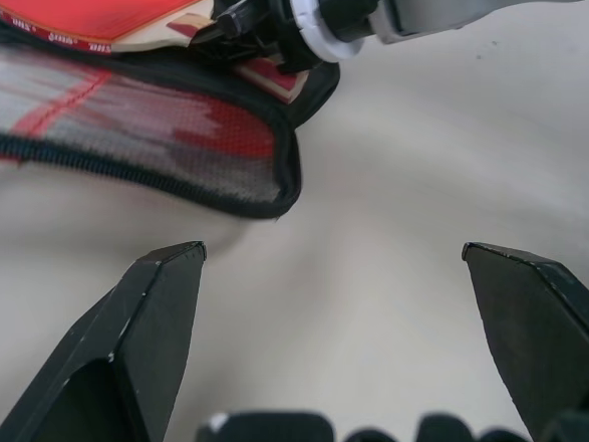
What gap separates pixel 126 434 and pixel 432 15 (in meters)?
0.190

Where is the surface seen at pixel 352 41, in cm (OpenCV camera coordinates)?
(3.0, -9.1, 19.9)

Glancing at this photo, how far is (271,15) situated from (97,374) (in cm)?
17.9

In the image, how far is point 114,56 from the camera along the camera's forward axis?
0.229 m

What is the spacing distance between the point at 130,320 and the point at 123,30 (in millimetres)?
222

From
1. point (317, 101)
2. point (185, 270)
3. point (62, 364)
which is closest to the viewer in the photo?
point (62, 364)

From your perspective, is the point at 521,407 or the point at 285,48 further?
the point at 285,48

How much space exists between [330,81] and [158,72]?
120mm

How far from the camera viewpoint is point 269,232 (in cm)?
22.5

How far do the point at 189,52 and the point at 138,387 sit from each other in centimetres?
22.2

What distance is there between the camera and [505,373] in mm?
82

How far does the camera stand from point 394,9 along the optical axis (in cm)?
18.0

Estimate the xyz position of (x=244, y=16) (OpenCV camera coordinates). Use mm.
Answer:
(-24, -96, 186)

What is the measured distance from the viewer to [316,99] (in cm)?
28.1

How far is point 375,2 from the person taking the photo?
17.4 cm

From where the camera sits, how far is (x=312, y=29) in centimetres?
18.3

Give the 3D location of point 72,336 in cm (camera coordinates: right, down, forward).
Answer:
(-3.5, 1.8, 6.3)

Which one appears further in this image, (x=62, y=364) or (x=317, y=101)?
(x=317, y=101)

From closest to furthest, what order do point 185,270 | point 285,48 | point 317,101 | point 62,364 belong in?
point 62,364, point 185,270, point 285,48, point 317,101

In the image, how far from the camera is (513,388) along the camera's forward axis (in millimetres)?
79

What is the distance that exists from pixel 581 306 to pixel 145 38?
245 mm

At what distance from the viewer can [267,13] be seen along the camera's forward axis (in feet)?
0.619

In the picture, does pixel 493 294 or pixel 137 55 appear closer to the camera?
pixel 493 294
